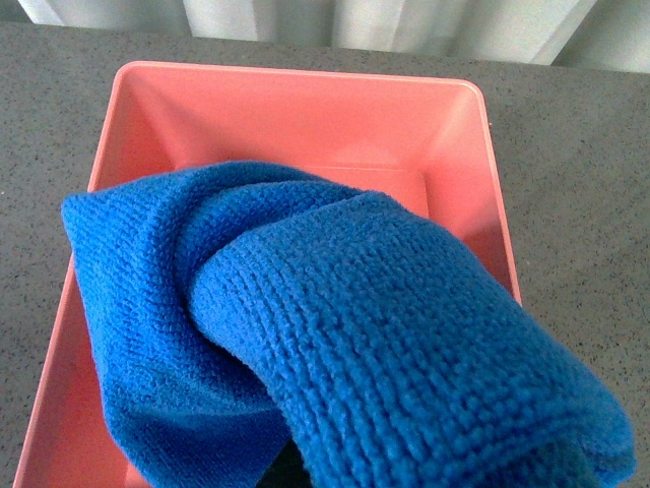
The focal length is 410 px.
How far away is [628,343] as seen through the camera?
34.8 cm

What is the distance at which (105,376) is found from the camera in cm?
9.0

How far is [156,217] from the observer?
0.077 m

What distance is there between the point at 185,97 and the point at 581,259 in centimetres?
37.5

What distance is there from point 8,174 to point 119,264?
391 mm

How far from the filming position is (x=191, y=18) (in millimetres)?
430

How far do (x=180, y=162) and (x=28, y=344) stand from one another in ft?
0.619

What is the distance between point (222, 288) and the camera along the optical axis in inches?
2.71

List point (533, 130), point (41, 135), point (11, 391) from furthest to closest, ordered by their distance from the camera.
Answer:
1. point (533, 130)
2. point (41, 135)
3. point (11, 391)

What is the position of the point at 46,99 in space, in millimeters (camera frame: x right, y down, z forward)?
(-283, -152, 406)

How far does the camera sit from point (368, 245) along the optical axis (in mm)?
71

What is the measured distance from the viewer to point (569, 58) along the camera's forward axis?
46.7cm

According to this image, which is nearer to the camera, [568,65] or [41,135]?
[41,135]

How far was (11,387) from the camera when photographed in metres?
0.299

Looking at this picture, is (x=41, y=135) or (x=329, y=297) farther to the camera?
(x=41, y=135)

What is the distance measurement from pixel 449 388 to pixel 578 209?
16.38 inches

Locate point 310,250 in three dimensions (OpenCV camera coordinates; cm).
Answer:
(-0.3, 0.0, 7.0)
